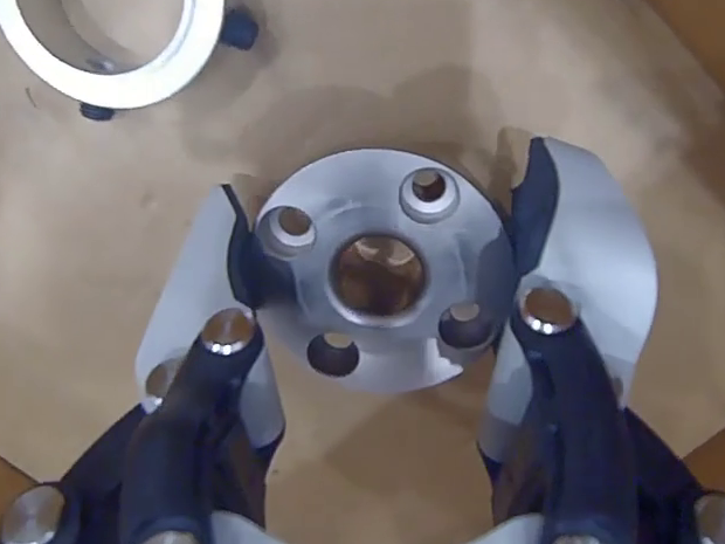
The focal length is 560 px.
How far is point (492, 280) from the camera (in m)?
0.110
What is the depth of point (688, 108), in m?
0.126
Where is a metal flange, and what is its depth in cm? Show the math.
Position in the image: (384, 274)
Opposite edges: (380, 149), (391, 392)
Size in the image = √((391 - 380)² + (392 - 149)²) = 243 px
Actual size ≈ 5.1 cm
Depth = focal length × actual size / size in the image = 560 × 5.1 / 243 = 11.8 cm
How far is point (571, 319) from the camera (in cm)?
8.4
